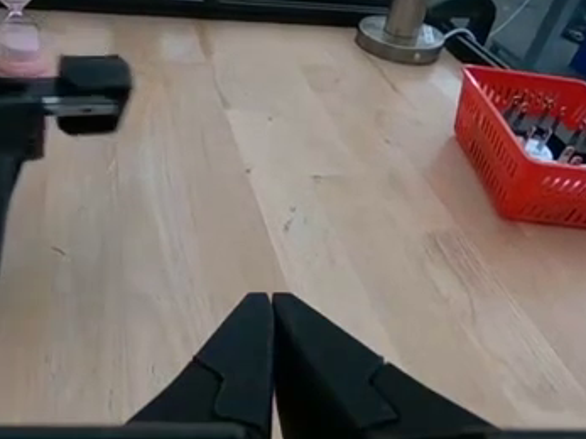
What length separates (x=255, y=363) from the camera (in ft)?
0.24

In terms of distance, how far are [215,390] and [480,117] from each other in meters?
0.43

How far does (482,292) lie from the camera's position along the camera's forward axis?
35.3 cm

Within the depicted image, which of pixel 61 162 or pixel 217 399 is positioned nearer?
pixel 217 399

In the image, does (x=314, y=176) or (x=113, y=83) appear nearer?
(x=113, y=83)

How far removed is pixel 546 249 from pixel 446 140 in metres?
0.14

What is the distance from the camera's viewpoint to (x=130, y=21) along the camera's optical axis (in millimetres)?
580

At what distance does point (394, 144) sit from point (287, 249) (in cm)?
17.8

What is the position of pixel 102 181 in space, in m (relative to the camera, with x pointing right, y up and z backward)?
(-0.130, 0.026, -0.360)

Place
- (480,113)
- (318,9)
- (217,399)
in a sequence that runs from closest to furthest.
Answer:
(217,399) < (480,113) < (318,9)

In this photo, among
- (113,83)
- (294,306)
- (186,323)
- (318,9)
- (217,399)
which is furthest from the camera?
(318,9)

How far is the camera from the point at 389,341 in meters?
0.31

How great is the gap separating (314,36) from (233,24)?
0.09 m

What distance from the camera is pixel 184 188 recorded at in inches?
14.66

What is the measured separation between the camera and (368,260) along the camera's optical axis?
0.35m

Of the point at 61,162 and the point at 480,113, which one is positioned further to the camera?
the point at 480,113

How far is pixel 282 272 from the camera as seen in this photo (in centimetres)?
32.9

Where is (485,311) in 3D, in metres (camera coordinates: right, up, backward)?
(0.112, -0.054, -0.341)

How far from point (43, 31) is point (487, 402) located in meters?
0.50

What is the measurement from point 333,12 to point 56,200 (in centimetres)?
45.3

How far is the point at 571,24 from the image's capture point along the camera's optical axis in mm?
3224

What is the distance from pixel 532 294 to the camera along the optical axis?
0.36 metres

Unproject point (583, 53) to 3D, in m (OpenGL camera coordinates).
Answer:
(1.486, 0.863, -3.063)
